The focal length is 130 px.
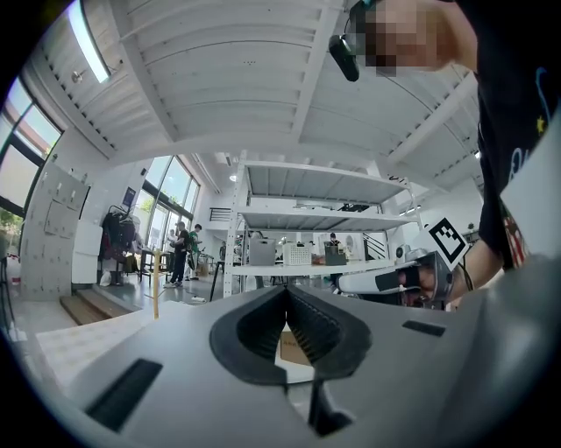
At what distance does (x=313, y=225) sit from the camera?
1.45 meters

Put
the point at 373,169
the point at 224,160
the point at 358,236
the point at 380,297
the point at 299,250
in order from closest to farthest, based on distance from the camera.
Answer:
the point at 380,297 < the point at 299,250 < the point at 373,169 < the point at 358,236 < the point at 224,160

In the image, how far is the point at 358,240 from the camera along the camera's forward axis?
373.0 cm

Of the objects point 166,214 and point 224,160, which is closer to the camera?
point 166,214

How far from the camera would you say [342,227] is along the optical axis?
1.45 meters

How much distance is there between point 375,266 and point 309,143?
184.0cm

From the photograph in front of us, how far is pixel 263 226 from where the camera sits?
4.782 ft

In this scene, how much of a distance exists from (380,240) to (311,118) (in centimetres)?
499.0

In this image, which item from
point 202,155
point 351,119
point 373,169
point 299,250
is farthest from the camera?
point 202,155

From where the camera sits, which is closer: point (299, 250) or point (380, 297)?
point (380, 297)

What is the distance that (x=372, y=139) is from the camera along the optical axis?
1776 millimetres

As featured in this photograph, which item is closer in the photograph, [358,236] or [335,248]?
[335,248]

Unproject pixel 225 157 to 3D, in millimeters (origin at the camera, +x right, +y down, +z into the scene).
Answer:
(-2420, -2696, 5015)

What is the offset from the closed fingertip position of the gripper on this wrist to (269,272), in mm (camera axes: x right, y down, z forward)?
(-96, 280, 706)

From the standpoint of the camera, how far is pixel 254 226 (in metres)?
1.46

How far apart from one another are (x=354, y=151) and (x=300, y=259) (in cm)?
200.9

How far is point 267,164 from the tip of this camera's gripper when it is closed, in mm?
1090

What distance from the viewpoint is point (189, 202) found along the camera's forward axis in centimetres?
553.7

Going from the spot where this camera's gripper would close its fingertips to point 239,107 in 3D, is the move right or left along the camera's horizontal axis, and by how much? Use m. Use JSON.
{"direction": "left", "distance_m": 0.581}

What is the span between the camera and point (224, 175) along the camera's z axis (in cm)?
687.5

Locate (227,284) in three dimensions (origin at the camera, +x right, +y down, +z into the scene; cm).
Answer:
(-35.4, 40.8, 75.9)

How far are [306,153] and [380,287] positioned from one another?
2.11 metres

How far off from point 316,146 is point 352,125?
646 millimetres

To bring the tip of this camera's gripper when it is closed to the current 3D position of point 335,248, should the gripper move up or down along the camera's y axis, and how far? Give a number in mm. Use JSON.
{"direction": "down", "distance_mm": 180}

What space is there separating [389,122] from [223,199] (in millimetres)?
7723

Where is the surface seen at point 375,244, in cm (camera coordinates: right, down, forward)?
(374.3, 96.7, 471.0)

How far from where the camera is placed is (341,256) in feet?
3.27
